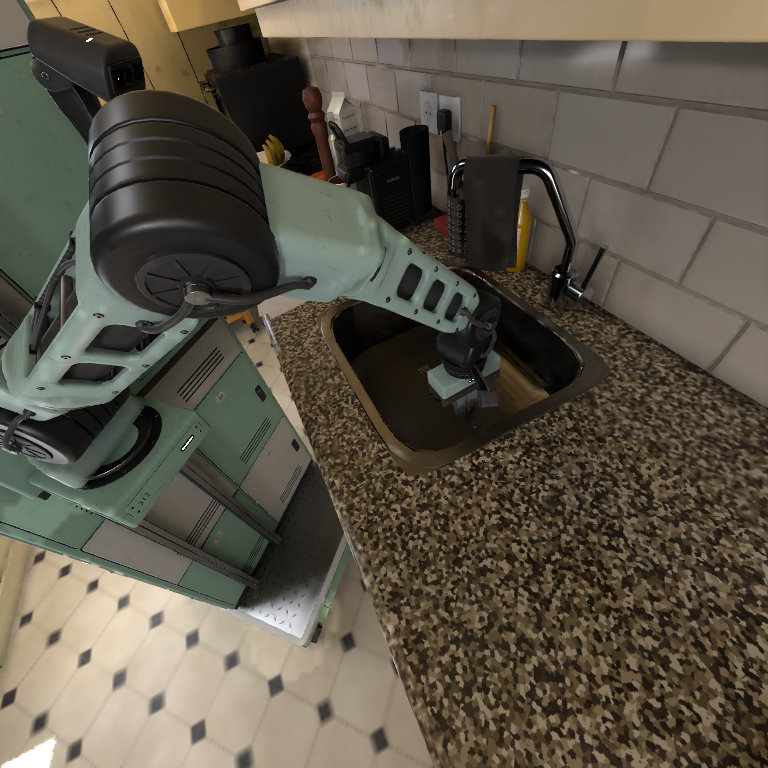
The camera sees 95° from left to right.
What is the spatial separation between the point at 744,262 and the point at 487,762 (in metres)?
0.63

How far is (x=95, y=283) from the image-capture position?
214 millimetres

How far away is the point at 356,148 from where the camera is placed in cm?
83.4

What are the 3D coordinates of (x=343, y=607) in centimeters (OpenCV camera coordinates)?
(-14.1, 77.6, 121.1)

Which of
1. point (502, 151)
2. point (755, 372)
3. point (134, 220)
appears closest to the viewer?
point (134, 220)

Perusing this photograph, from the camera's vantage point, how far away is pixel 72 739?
43.03 inches

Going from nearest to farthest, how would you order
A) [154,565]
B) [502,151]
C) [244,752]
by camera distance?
[502,151] → [154,565] → [244,752]

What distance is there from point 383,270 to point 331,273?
0.05m

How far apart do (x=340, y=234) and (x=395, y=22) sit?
1.112 ft

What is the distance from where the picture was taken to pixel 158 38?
1.73 m

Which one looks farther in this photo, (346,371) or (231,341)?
(231,341)

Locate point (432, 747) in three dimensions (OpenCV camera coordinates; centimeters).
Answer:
(4.6, 34.5, 33.1)

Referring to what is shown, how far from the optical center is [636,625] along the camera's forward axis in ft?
1.19

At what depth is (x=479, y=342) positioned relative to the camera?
1.533ft

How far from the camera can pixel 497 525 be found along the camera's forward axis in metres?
0.45

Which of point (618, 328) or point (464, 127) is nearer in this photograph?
point (618, 328)

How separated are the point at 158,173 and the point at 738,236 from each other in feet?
2.03

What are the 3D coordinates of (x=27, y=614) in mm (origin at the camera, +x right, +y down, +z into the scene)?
(-1394, 902, 1364)

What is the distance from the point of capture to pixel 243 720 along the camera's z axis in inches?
41.67

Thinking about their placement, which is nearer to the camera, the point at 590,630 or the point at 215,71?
the point at 590,630

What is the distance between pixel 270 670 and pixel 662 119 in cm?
161.3

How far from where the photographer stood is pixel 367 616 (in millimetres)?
1182

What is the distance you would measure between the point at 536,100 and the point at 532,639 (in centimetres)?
80.5
